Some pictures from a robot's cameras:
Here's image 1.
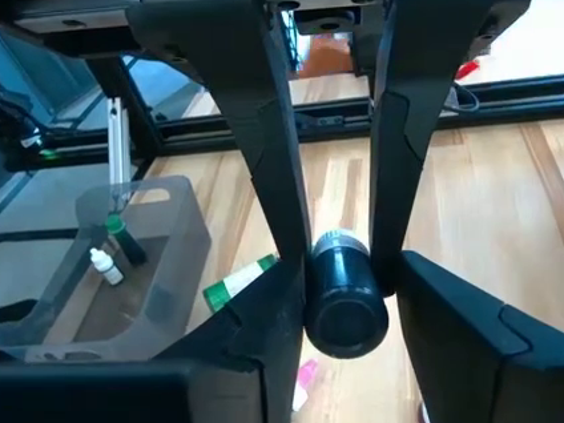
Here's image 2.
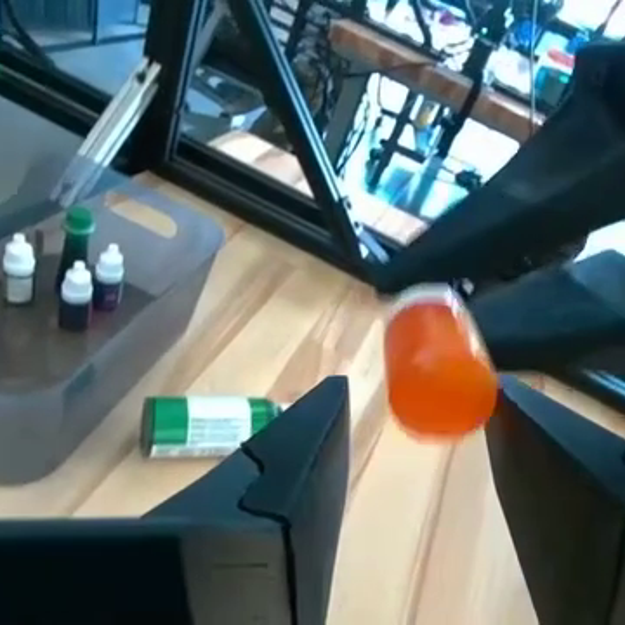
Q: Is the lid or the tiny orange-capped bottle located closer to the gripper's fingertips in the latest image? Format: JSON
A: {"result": "tiny orange-capped bottle"}
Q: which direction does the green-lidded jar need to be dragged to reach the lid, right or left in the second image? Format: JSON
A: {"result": "left"}
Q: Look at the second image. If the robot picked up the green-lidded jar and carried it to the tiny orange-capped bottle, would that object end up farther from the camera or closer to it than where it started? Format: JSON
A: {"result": "closer"}
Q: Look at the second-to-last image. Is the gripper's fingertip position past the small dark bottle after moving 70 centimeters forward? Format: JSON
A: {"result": true}
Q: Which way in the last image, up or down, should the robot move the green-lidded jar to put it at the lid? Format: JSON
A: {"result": "up"}
